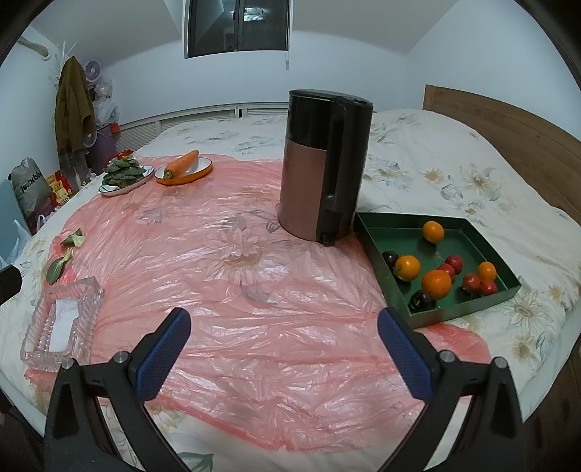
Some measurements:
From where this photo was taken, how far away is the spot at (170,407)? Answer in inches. 5.4
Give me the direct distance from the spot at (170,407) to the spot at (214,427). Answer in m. 0.043
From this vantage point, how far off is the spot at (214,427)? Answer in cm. 13.1
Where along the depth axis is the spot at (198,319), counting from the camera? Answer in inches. 8.6
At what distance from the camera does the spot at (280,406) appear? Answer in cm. 15.2
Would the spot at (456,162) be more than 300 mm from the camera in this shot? Yes.
